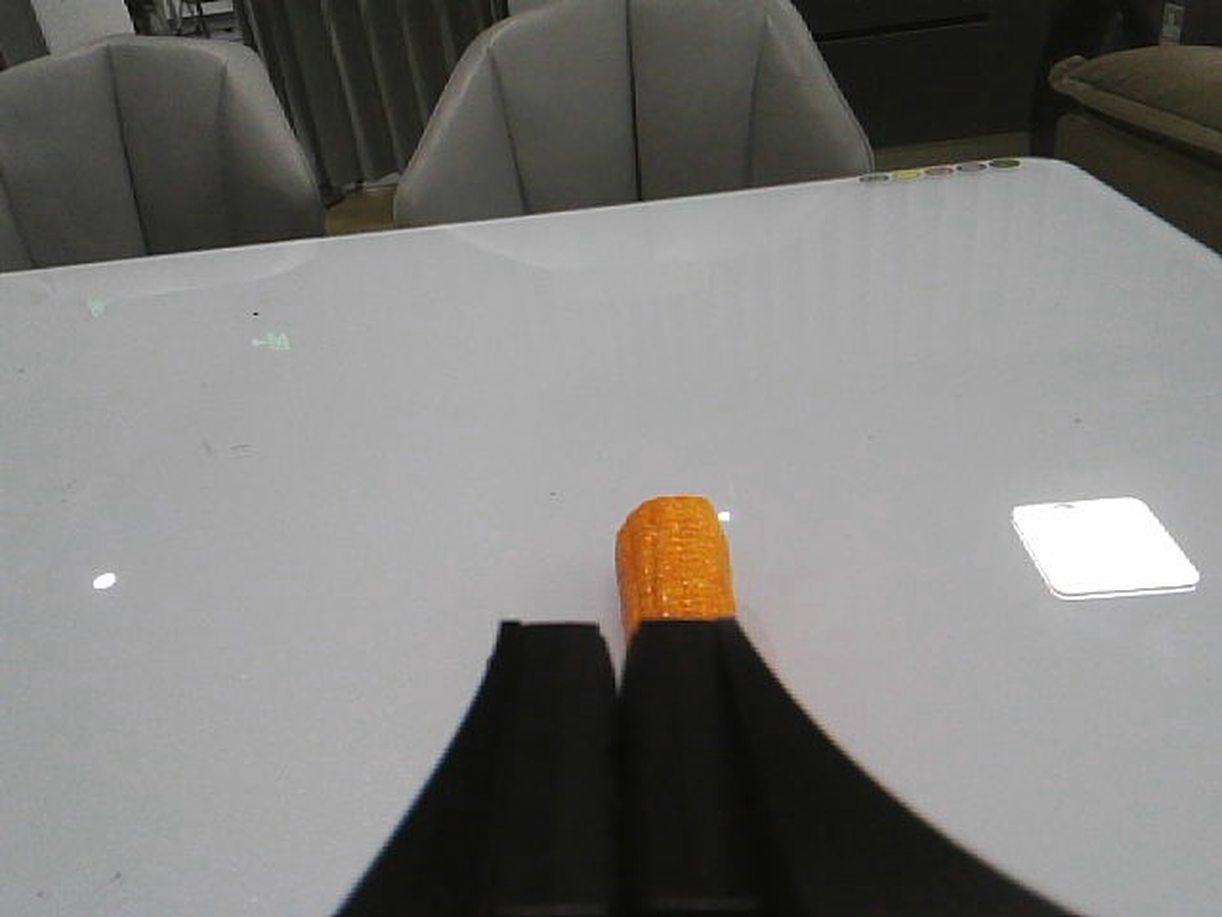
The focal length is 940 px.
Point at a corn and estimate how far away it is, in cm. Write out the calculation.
Pixel: (674, 560)
Edge pixels: (617, 570), (730, 555)
Span in the image = sqrt((730 - 617)**2 + (570 - 555)**2) = 114 px
Actual span ~ 4.2 cm
Depth = focal length * actual span / span in the image = 940 * 4.2 / 114 = 34.6 cm
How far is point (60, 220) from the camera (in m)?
1.13
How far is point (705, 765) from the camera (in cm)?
9.3
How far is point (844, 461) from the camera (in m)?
0.46
